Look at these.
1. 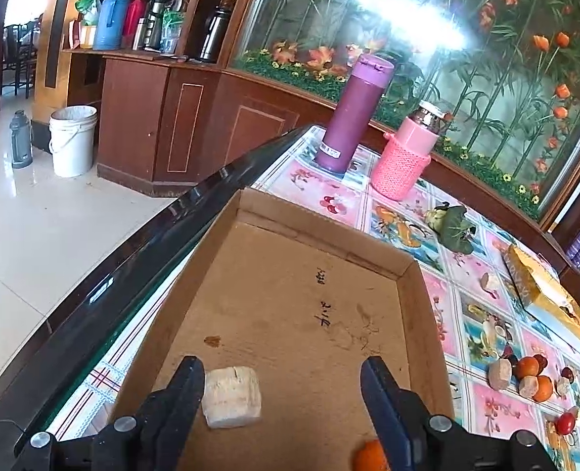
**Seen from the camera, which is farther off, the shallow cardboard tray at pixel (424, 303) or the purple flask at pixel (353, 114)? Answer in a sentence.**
Checking the shallow cardboard tray at pixel (424, 303) against the purple flask at pixel (353, 114), the farther from the camera turns out to be the purple flask.

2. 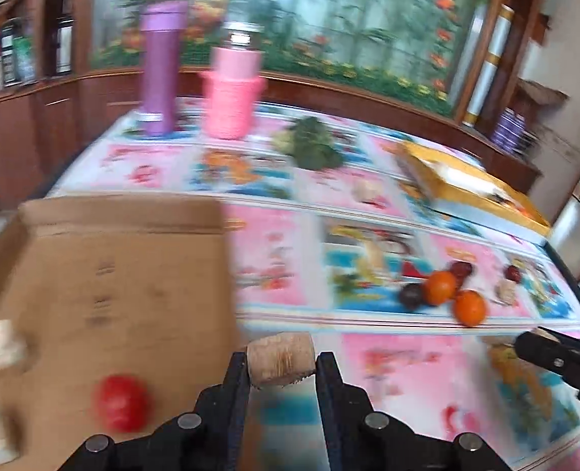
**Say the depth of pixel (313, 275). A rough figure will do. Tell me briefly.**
Looking through the camera, pixel (313, 275) is about 27 cm away.

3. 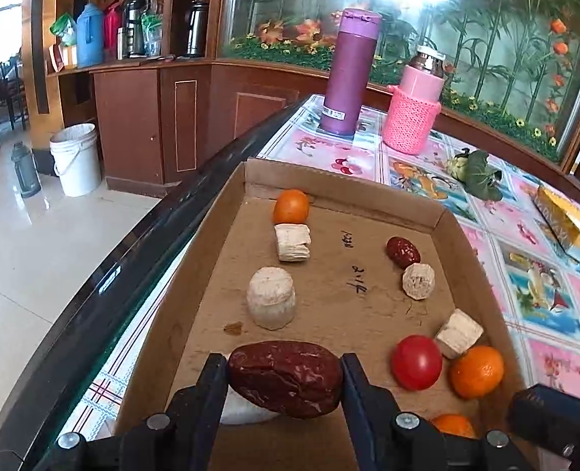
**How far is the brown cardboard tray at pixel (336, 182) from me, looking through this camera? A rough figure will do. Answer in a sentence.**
From where the picture was taken, the brown cardboard tray at pixel (336, 182) is about 29 cm away.

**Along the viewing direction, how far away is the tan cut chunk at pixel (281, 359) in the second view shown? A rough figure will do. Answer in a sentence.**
The depth of the tan cut chunk at pixel (281, 359) in the second view shown is 12 cm.

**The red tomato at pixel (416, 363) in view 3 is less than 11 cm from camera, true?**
No

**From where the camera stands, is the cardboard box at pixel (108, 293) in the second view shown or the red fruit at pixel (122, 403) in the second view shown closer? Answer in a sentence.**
For the cardboard box at pixel (108, 293) in the second view shown versus the red fruit at pixel (122, 403) in the second view shown, closer to the camera is the red fruit.

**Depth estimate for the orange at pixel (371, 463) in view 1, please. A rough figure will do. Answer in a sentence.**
In camera coordinates, the orange at pixel (371, 463) in view 1 has a depth of 15 cm.

